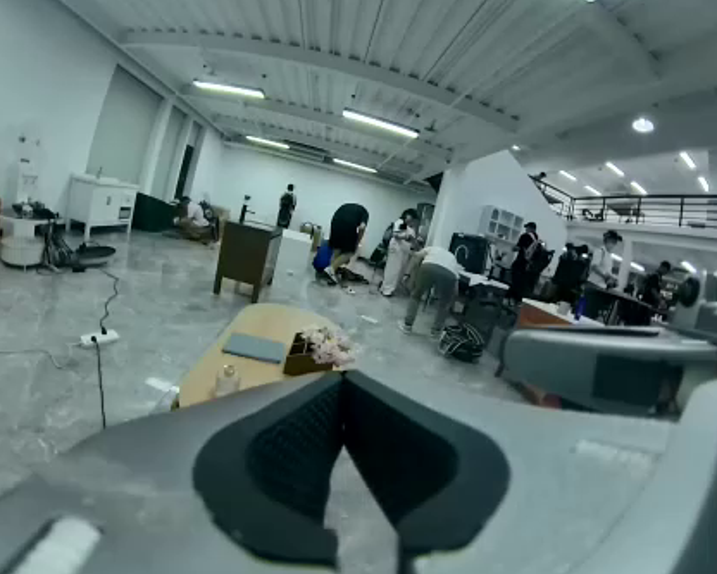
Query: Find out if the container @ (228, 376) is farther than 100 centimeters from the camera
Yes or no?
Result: no
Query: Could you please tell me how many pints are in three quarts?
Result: Six pints
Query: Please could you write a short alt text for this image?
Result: A gripper's view of people at work among furniture in a spacious white-walled hall.
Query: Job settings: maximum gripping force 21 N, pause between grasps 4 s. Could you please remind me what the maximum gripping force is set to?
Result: The maximum gripping force is set to 21 N.
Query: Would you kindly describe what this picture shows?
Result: A wide-angle view from just behind a dark gripper shows a large, bright indoor space where several people are standing, bending or crouching among scattered furniture and equipment.
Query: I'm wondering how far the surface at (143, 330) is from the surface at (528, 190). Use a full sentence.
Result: From the surface at (528, 190) to the surface at (143, 330) it is 637 centimeters.
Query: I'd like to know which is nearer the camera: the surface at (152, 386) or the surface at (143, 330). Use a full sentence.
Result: In the comparison between the surface at (152, 386) and the surface at (143, 330), the closer to the camera is the surface at (152, 386).
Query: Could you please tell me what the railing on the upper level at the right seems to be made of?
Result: Dark metal, it seems
